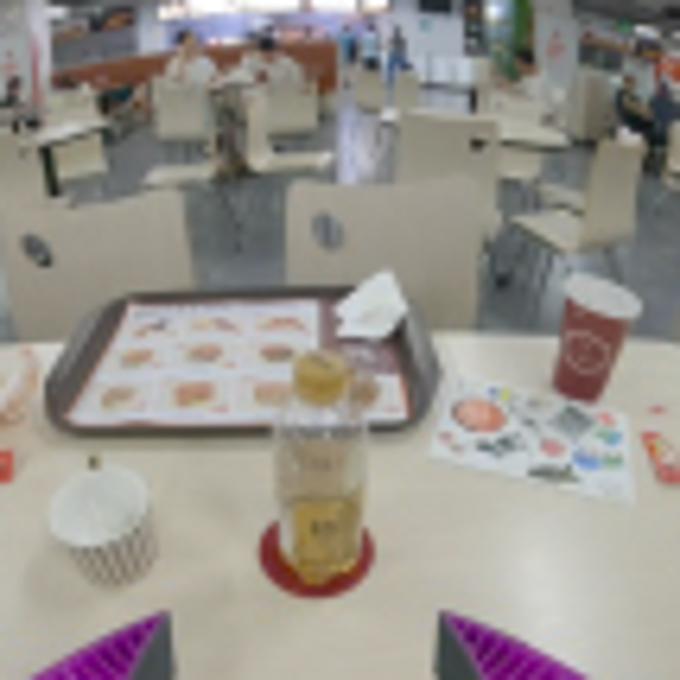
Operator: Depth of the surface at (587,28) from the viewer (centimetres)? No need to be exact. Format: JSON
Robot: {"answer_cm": 620}
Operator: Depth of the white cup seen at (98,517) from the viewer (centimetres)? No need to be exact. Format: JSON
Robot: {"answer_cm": 37}
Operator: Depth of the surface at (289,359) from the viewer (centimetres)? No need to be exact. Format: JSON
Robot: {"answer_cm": 63}
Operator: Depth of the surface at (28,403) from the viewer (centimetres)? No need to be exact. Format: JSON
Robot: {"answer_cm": 56}
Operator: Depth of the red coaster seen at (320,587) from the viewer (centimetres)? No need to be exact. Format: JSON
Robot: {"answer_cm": 38}
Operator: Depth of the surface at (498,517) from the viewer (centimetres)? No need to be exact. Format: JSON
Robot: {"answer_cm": 45}
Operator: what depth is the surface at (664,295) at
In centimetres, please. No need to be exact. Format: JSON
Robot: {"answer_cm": 290}
